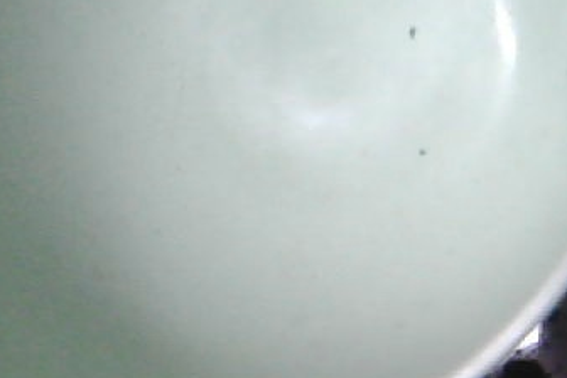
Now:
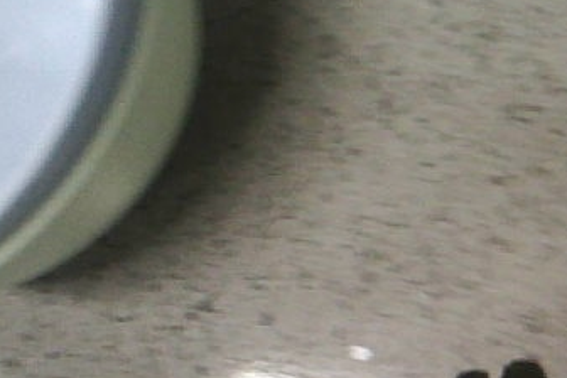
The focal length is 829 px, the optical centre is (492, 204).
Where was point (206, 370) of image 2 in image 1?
out of view
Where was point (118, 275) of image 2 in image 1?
hidden
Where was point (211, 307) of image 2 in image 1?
out of view
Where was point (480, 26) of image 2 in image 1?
out of view
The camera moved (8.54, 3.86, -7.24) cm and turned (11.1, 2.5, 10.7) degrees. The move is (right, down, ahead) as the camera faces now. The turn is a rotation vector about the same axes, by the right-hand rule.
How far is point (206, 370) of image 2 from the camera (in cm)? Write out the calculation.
Same point in image 1: out of view, so can't triangulate
Estimated depth: about 21.5 cm
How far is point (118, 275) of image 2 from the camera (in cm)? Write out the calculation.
Same point in image 1: hidden, so can't triangulate
Estimated depth: about 22.5 cm
